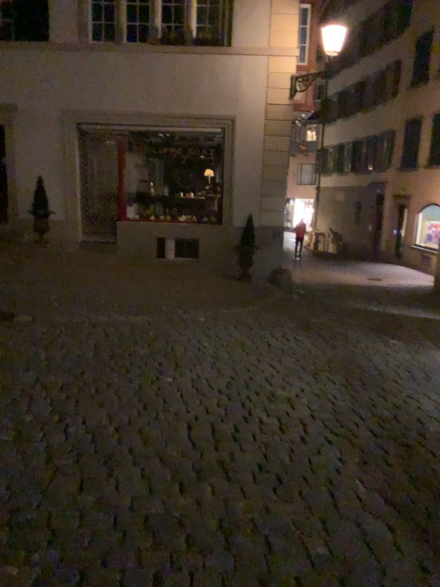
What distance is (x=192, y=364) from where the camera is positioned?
4.43 meters

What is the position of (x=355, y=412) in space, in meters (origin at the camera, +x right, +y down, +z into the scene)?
(1.02, 0.94, 3.65)

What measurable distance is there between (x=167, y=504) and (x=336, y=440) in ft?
4.38

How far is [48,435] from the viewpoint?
9.29ft

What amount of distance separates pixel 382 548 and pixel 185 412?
1596 millimetres

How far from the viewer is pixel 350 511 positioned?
2.39 m

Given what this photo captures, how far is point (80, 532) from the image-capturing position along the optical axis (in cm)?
203

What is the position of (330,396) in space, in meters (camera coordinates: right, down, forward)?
(0.90, 0.89, 3.93)

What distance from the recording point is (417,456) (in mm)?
3043

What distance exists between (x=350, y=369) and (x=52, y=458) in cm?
301

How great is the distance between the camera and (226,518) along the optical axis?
87.4 inches

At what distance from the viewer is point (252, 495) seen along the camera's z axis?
7.99 ft

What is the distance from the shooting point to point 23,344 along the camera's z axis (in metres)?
4.51

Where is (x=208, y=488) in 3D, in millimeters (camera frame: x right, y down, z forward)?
(-53, 1017, 2457)

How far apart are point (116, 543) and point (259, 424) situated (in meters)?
1.49

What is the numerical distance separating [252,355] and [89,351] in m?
1.58

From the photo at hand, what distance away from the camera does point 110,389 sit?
363 centimetres
